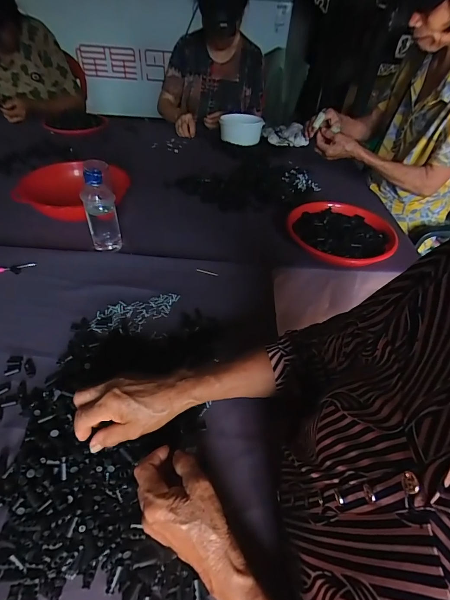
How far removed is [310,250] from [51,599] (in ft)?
2.257

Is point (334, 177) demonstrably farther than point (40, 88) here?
No

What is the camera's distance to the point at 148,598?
0.987 feet

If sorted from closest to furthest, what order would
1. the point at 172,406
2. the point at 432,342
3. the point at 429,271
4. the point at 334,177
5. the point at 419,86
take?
the point at 432,342 → the point at 429,271 → the point at 172,406 → the point at 419,86 → the point at 334,177

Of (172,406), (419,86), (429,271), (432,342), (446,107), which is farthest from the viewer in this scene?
(419,86)

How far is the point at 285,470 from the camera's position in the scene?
0.373 metres

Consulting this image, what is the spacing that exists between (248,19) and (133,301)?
6.708ft

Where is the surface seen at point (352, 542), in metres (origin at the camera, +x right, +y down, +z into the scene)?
(0.089, 0.168, 0.225)

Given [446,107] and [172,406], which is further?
[446,107]

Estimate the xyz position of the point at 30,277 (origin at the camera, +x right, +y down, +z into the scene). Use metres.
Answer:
(-0.363, -0.043, 0.608)

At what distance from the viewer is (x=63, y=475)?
355 millimetres

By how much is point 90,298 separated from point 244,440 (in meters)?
0.359

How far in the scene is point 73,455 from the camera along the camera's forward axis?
369 millimetres

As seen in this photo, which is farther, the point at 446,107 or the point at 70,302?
the point at 446,107

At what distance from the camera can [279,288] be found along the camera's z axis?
0.757 meters

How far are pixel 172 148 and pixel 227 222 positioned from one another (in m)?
0.456

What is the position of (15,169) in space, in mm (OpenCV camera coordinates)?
(-638, -398, 991)

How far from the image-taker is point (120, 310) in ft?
1.867

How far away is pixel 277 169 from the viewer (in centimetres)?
109.6

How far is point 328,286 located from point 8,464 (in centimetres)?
66.0

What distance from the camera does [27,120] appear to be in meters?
1.206

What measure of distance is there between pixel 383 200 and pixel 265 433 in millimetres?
864

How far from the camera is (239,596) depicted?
0.893 feet
